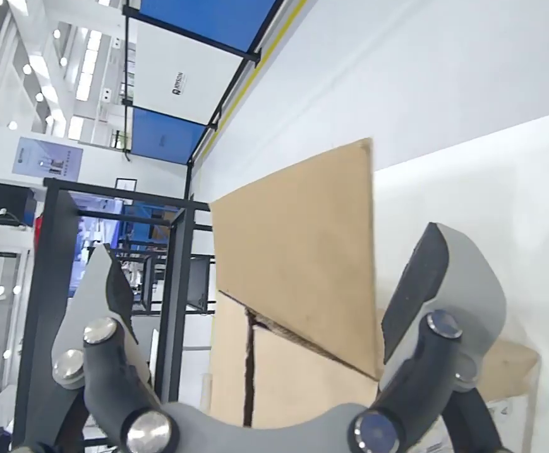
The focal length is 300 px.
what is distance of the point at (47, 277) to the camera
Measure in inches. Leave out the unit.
27.8
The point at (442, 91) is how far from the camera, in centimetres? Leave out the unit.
101.8
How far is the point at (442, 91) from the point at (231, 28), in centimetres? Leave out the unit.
207.2
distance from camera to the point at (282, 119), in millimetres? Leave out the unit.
2109
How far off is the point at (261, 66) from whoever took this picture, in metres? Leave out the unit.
2.555
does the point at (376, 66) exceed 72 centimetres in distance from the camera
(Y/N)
Y
